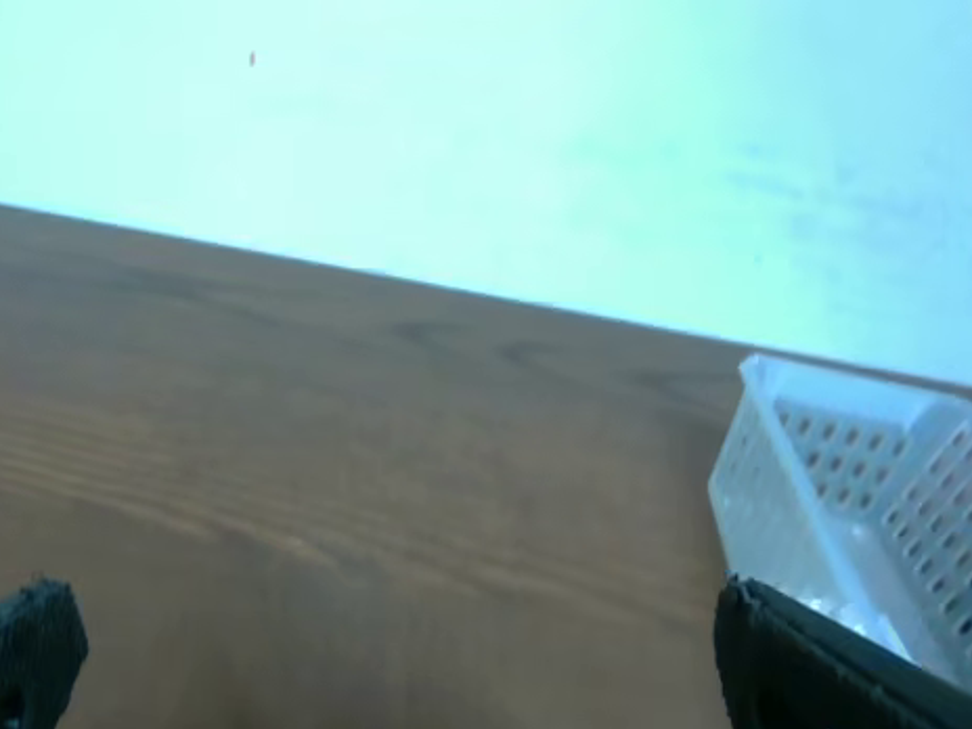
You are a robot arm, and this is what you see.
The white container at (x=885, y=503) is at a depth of 40.7 cm.
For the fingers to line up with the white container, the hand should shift 29.9 cm to the right.
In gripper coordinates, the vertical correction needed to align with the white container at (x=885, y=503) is 17.5 cm down.
